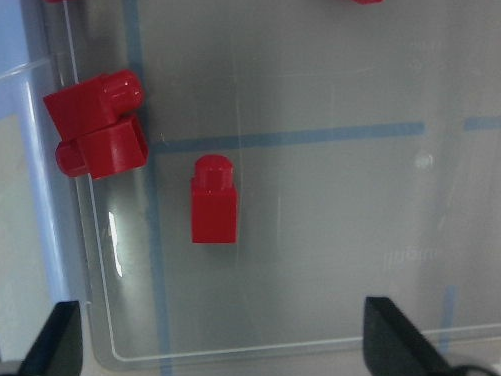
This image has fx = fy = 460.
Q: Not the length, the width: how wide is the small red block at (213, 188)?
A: About 32 millimeters.
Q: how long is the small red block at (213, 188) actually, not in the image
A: About 62 millimeters.
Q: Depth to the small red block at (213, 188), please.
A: About 325 millimeters.
